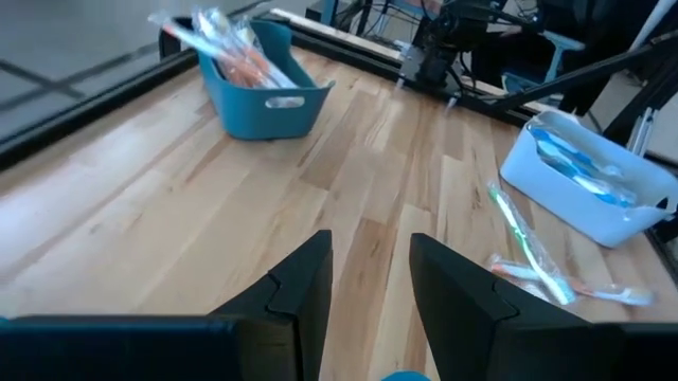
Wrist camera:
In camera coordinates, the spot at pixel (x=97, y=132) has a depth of 38.0 centimeters.
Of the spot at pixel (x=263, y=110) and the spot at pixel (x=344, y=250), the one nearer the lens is the spot at pixel (x=344, y=250).
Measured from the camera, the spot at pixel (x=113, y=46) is 228.8 centimeters away.
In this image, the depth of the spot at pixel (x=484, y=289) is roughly 6.8 centimeters.
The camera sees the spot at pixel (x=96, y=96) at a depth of 40.1 centimeters.
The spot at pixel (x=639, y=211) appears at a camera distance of 40.5 centimeters.
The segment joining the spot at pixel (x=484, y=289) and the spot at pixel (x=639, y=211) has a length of 47.1 centimeters.
